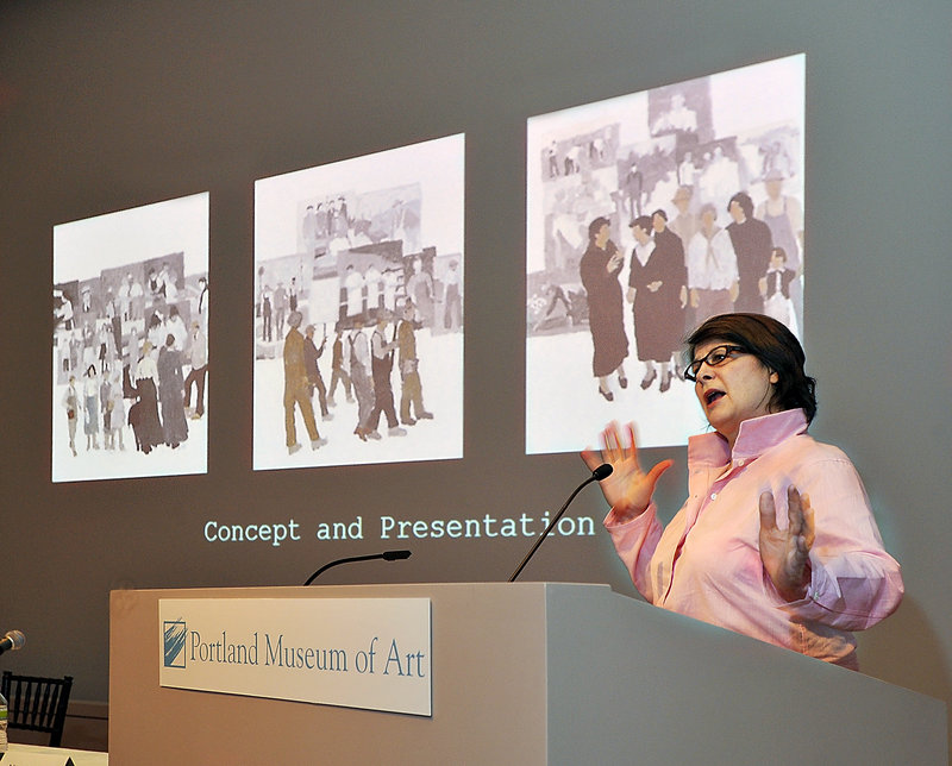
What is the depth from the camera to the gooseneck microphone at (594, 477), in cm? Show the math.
Edge pixels: (610, 465), (507, 580)
Real size across the view ≈ 32.1 cm
Size in the image = √((610 - 507)² + (580 - 465)²) = 154 px
Focal length ≈ 1220 px
Depth = focal length × real size / size in the image = 1220 × 32.1 / 154 = 254.3 cm
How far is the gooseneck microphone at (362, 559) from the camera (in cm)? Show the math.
Edge pixels: (305, 579), (411, 551)
Real size across the view ≈ 23.7 cm
Size in the image = √((411 - 305)² + (579 - 551)²) = 110 px
Depth = focal length × real size / size in the image = 1220 × 23.7 / 110 = 262.9 cm
